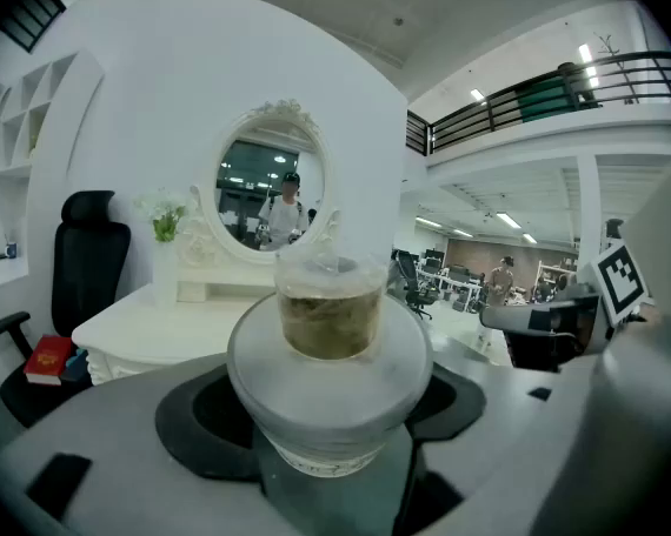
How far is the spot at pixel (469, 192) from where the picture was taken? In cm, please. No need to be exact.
325 centimetres
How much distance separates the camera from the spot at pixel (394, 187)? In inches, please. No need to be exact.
36 inches
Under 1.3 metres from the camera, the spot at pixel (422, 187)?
no
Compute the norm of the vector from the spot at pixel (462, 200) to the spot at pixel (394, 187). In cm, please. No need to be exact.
369 centimetres
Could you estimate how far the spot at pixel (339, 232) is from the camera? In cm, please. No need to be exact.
80 centimetres
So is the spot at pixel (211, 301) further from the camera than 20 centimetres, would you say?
yes
